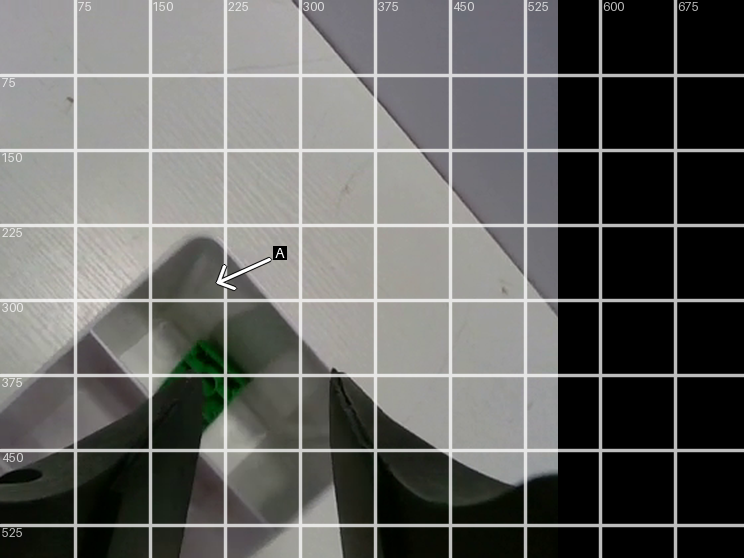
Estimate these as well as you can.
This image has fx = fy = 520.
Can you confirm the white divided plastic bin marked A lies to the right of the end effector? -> No
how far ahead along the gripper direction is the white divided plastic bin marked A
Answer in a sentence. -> I'd say 2.1 inches.
